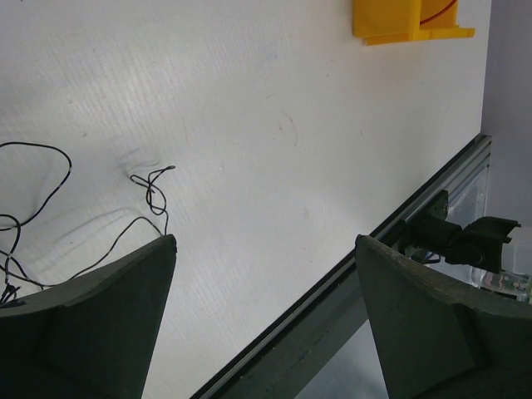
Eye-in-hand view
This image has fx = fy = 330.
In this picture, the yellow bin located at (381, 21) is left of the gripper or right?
I'm going with right.
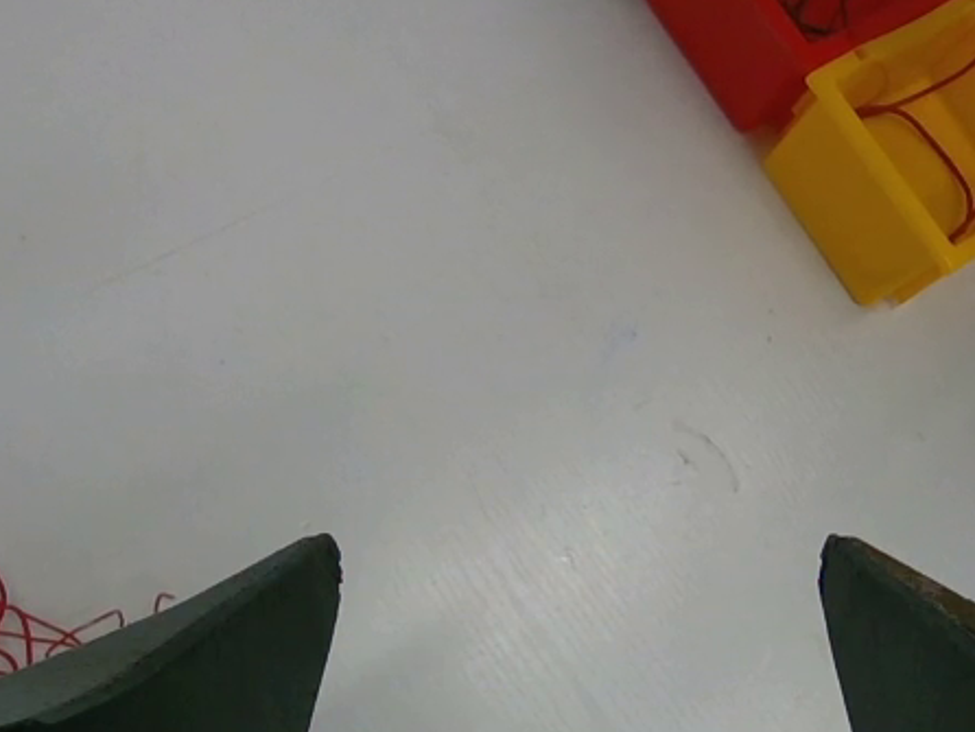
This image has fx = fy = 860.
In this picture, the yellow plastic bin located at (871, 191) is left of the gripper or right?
I'm going with right.
